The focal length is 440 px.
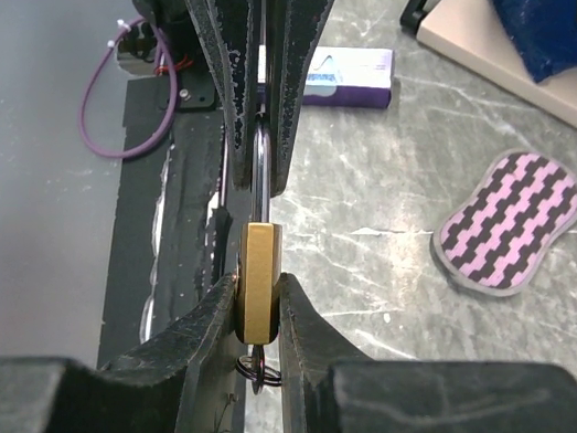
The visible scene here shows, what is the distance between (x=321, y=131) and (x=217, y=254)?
0.176m

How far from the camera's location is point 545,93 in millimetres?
439

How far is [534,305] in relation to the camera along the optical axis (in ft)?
1.318

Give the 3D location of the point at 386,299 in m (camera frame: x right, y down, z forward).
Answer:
(0.094, 0.081, 0.419)

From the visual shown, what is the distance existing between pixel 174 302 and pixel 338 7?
397mm

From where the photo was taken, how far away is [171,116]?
50.5 cm

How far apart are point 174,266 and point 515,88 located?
40.1cm

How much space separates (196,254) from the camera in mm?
455

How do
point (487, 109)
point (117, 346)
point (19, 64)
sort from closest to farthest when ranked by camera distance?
point (117, 346) → point (487, 109) → point (19, 64)

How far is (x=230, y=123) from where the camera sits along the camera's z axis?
12.1cm

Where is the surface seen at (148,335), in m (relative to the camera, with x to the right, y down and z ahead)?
(-0.142, 0.120, 0.431)

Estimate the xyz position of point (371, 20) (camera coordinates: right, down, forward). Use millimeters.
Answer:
(98, -232, 524)

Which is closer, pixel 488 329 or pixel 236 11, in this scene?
pixel 236 11

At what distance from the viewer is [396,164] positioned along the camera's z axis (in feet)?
1.516

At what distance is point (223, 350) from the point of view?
9.5 cm

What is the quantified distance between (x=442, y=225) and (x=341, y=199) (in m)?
0.104

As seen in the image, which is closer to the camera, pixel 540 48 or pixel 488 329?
pixel 488 329

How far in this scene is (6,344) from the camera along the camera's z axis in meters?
0.448

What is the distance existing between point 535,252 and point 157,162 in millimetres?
398

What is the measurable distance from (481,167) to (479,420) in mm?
462

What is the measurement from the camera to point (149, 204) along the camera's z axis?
1.567ft

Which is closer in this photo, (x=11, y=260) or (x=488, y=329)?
(x=488, y=329)

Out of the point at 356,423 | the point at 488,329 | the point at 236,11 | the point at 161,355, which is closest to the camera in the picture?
the point at 356,423
